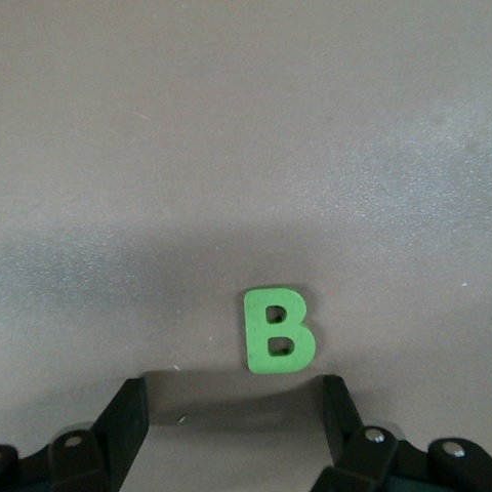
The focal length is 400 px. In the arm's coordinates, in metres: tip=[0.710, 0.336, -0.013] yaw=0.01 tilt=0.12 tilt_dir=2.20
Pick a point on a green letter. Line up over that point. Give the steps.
Green letter: pixel (274, 312)
Where the gripper would land: (233, 392)
Gap right in the picture ≈ 0.017 m
Gap up in the picture ≈ 0.035 m
Picture right, in the arm's axes = (cos(yaw), sin(yaw)) = (cos(0.01), sin(0.01)) = (1.000, 0.010)
Picture up, in the arm's axes = (-sin(yaw), cos(yaw)) = (-0.010, 1.000)
Move = gap right × picture right + gap up × picture up = 0.017 × (1.000, 0.010) + 0.035 × (-0.010, 1.000) = (0.017, 0.035) m
Goal = tip + move = (0.710, 0.336) + (0.017, 0.035) = (0.727, 0.371) m
Distance to move = √(0.017² + 0.035²) = 0.039 m
Already lined up (within 0.02 m)? 0.039 ≥ 0.02, so no
